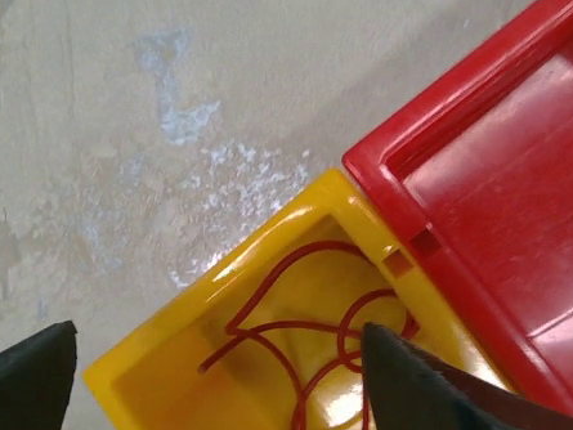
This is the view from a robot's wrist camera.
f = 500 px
As seen in the photo, which lies farther from the camera: the spot at pixel x=195, y=272 or the yellow bin at x=140, y=388? Tell me briefly.
Looks like the spot at pixel x=195, y=272.

How far does the camera sit from the spot at pixel x=191, y=424? Tell me briefly.
19.3 cm from the camera.

Tell me if the spot at pixel x=79, y=335 is nearer to the camera than 60 cm. Write 1 for yes and 0 for no.
1

What's the depth of the spot at pixel x=309, y=402 in this frame? Tell me briefly.
Estimated at 23.3 cm.

